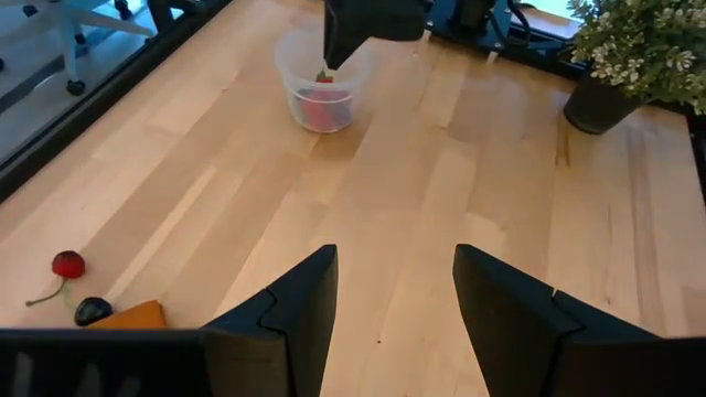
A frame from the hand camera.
Find the depth of the cherry seen at [70, 265]. (Unit: centimetres)
Around 30.4 cm
Camera distance of the surface at [274, 275]? (Unit: centimetres)
Around 33.4 cm
What distance is there between the surface at [585, 358] and the surface at [274, 275]? (Unit: centimetres)
Around 30.7 cm
Which of the surface at [36, 105] and the surface at [349, 336] is the camera farther from?
The surface at [36, 105]
Depth of the surface at [585, 358] from the viewer? (Unit: centimetres)
Around 5.2 cm
From this vantage point, how far off is the surface at [25, 339]? (Unit: centimetres)
Around 3.5 cm
From where this photo was taken, how far away is the surface at [514, 300]? (Unit: centimetres)
Around 7.3 cm
What distance is there between the cherry seen at [70, 265] and the surface at [349, 336]? (Unit: centimetres)
Around 24.9 cm
